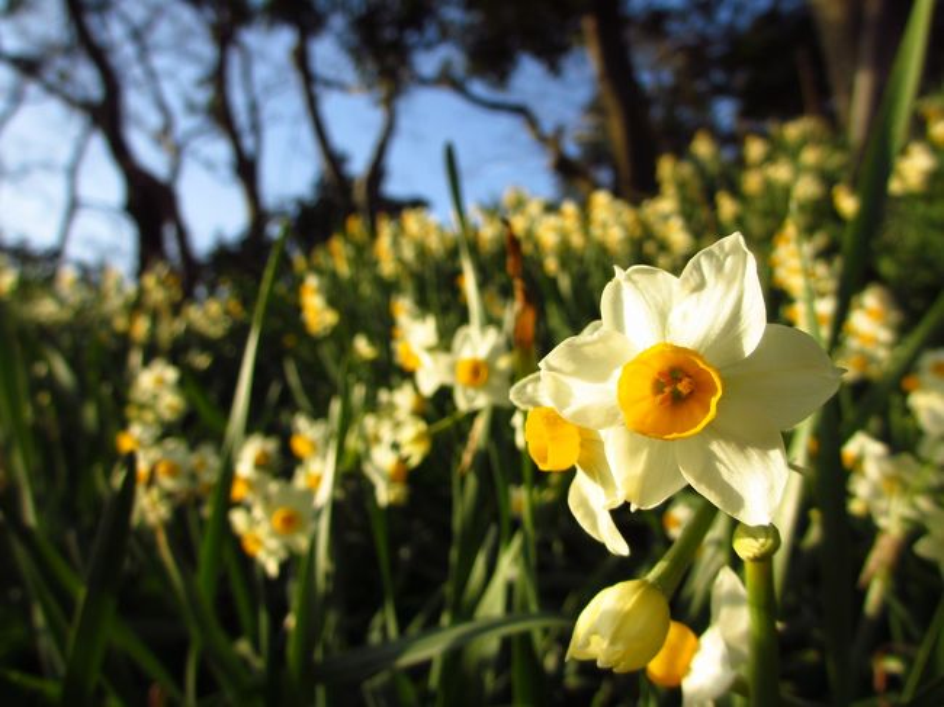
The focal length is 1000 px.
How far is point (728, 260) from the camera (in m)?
0.13
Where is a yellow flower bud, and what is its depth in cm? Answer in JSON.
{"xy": [622, 626], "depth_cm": 12.6}
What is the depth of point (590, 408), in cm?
12.7
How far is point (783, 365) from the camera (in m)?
0.13
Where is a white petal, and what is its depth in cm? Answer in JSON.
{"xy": [719, 304], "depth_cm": 12.9}
